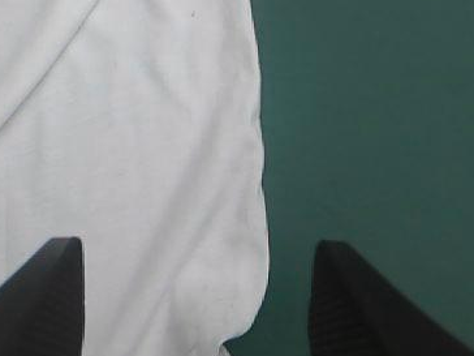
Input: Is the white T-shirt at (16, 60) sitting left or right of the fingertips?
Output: left
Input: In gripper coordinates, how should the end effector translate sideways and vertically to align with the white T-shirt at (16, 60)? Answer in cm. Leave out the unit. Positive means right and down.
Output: -10.3, 2.9
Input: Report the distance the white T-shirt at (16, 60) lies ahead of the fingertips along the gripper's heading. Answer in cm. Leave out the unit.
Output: 25.7
